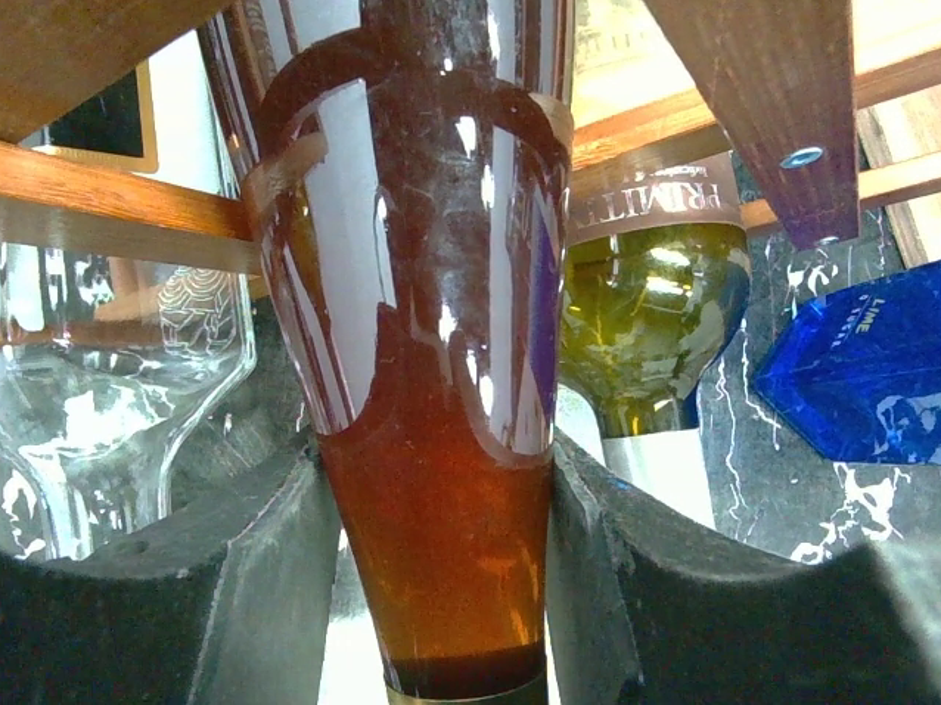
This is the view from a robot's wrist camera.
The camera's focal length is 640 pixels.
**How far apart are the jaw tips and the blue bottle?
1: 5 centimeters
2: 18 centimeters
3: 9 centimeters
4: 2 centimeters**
2

